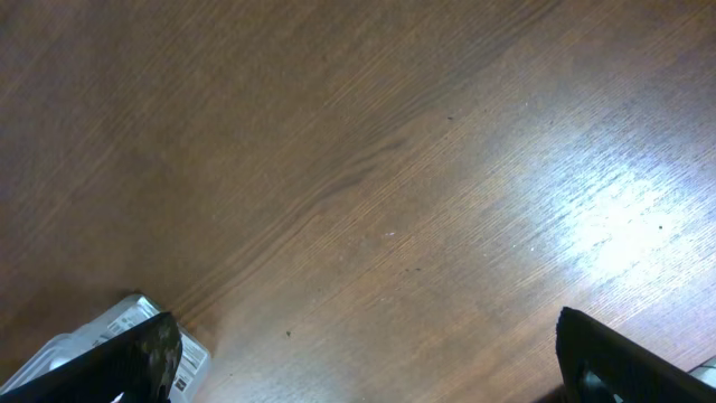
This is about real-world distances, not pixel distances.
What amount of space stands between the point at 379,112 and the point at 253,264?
193 millimetres

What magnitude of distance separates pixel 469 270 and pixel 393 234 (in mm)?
84

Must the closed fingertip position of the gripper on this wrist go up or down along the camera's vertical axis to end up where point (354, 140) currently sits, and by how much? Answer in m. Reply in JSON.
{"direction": "up", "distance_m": 0.089}

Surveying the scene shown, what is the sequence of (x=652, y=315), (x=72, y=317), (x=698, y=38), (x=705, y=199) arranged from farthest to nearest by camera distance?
1. (x=72, y=317)
2. (x=652, y=315)
3. (x=705, y=199)
4. (x=698, y=38)

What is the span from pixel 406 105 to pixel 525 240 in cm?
17.0

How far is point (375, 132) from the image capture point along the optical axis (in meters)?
0.327

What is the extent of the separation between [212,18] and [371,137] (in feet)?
0.561

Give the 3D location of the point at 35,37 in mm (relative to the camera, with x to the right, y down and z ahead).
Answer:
(-284, -145, 321)

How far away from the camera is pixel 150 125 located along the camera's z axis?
0.334m

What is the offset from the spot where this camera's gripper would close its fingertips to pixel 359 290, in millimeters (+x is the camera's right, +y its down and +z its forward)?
(5, 56, 271)

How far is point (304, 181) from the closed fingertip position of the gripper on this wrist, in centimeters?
25.6

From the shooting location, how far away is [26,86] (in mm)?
331

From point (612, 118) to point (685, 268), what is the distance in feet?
0.549

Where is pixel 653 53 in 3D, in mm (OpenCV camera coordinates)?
(250, -123, 300)

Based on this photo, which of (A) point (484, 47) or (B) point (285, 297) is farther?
(B) point (285, 297)

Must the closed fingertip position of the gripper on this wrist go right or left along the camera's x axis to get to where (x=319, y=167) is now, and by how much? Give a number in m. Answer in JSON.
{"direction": "left", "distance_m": 0.032}

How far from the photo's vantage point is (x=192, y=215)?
354mm

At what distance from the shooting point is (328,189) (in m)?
0.342

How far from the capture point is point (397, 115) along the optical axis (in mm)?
322

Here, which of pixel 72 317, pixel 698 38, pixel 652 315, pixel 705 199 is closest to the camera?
pixel 698 38

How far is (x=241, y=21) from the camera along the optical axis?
0.309 meters

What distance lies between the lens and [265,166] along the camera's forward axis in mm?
338

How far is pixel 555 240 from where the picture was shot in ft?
1.127

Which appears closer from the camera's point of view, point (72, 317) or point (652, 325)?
point (652, 325)

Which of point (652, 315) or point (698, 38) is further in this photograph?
point (652, 315)

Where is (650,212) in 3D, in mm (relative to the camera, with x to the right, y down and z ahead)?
(274, 11, 333)

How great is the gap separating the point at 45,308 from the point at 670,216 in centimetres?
63.7
